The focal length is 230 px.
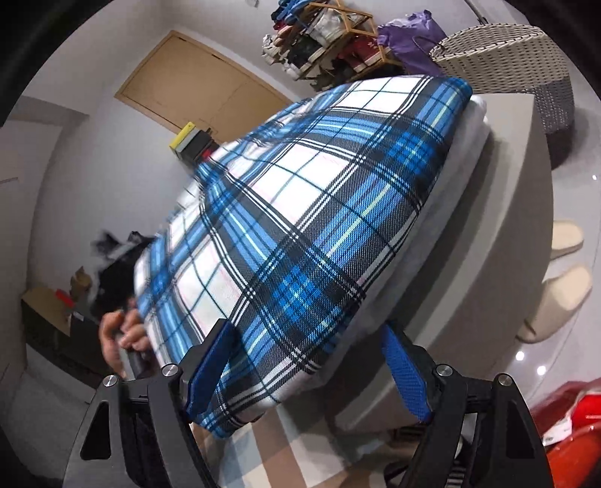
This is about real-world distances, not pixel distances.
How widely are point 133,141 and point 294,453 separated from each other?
2.294 meters

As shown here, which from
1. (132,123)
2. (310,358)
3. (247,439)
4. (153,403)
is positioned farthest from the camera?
(132,123)

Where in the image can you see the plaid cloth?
(301, 225)

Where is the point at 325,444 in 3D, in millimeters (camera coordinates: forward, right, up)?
(169, 17, -172)

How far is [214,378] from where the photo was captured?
8.2 cm

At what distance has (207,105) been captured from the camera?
1532 millimetres

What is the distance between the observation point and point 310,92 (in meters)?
1.569

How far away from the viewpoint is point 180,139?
1331 millimetres

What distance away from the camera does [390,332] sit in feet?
0.323

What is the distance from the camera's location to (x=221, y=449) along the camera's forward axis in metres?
0.279

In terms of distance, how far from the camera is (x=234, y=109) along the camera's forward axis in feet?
5.371

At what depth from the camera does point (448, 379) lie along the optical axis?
6.2cm

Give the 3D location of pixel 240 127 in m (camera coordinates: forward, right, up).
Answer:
(1.723, -0.581, 1.178)

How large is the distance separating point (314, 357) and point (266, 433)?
0.771ft

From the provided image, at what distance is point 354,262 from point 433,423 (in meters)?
0.065

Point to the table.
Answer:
[507, 210]

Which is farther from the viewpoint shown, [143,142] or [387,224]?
[143,142]

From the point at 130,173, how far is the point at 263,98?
135.5 cm

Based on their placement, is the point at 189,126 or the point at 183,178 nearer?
the point at 189,126
